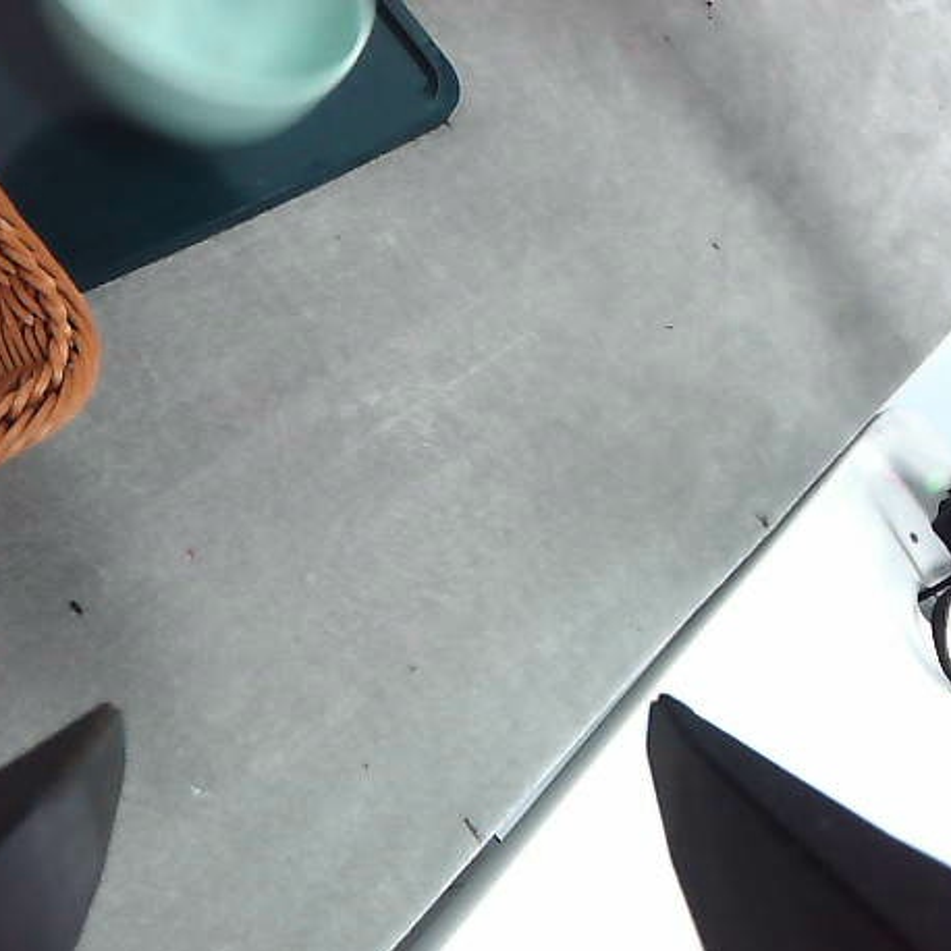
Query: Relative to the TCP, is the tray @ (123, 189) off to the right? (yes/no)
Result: No
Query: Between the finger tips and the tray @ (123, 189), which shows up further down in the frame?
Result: The finger tips are further down in the frame.
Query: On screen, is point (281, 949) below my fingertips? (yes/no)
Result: Yes.
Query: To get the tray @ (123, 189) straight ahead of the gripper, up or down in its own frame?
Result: Go up.
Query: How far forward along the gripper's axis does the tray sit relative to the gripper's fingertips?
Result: I'd say 28.3 cm.
